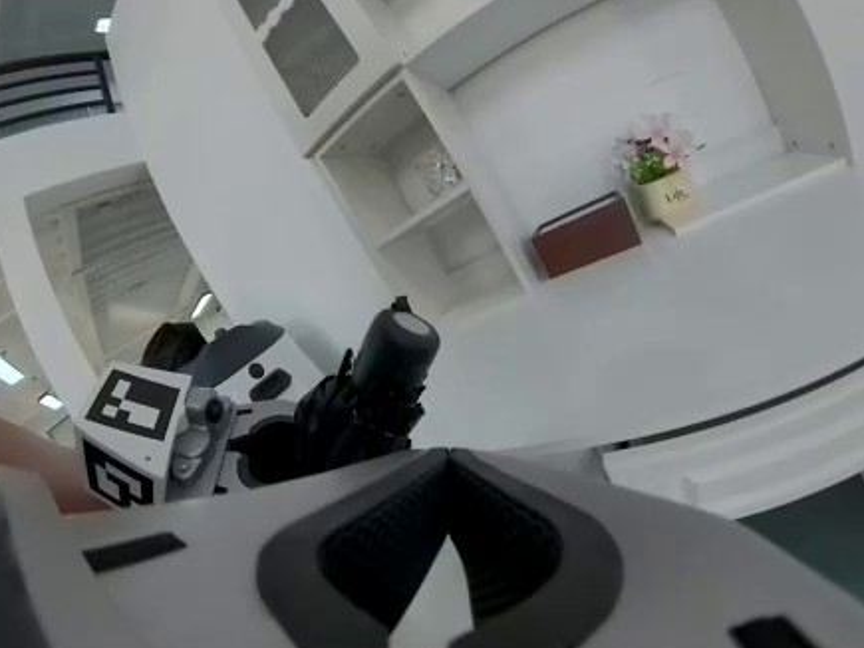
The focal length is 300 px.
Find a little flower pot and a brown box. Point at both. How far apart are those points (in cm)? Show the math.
Little flower pot: at (672, 201), depth ≈ 50.2 cm
Brown box: at (600, 229), depth ≈ 54.3 cm
Difference in the image plane ≈ 15.7 cm
Depth difference = 54.3 - 50.2 = 4.1 cm
Distance = sqrt(difference in the image plane^2 + depth difference^2) = sqrt(15.7^2 + 4.1^2) = 16.2 cm
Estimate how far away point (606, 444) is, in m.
0.232
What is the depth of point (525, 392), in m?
0.342
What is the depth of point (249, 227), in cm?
111.0
